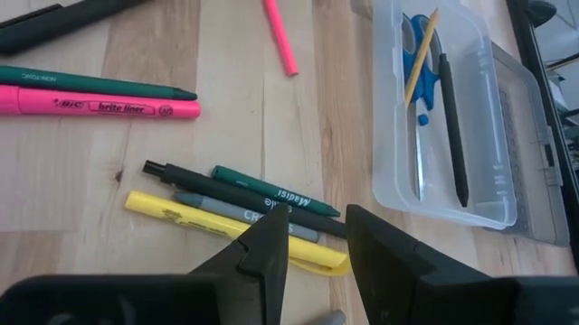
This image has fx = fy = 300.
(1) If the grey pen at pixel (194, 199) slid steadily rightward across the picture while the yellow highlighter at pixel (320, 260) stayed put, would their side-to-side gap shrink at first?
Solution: yes
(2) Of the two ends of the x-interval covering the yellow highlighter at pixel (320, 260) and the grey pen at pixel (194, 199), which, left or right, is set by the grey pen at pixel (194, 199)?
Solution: left
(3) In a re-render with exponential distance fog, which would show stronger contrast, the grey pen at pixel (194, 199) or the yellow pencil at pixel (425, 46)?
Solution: the grey pen
